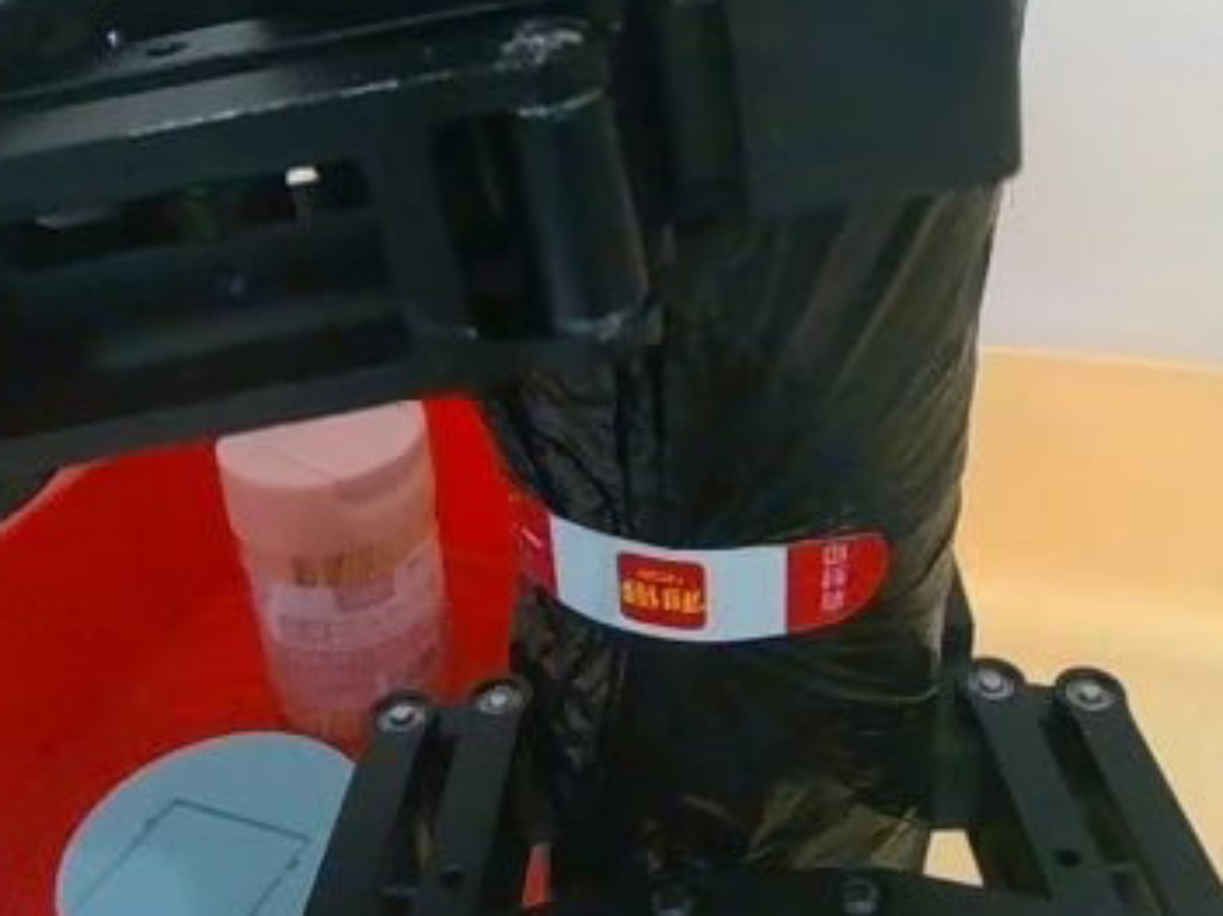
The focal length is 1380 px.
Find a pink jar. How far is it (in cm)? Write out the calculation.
Pixel: (332, 499)
Edges: (255, 600), (440, 564)
Apparent span = √((440 - 255)² + (600 - 564)²) = 188 px
Actual span ≈ 4.4 cm
Distance = focal length × actual span / apparent span = 1380 × 4.4 / 188 = 32.3 cm
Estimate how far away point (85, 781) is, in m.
0.336
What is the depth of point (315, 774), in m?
0.230
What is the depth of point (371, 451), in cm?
32.3
